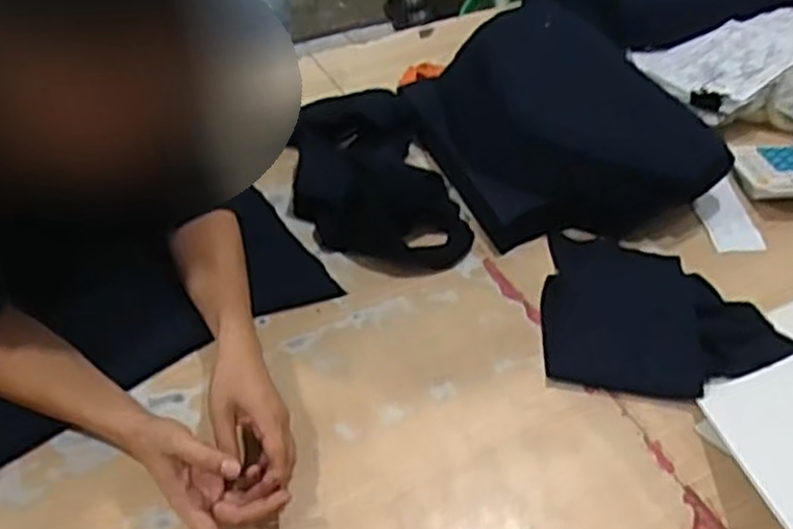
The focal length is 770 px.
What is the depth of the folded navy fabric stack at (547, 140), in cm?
104.8
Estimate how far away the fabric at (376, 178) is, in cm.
98.8
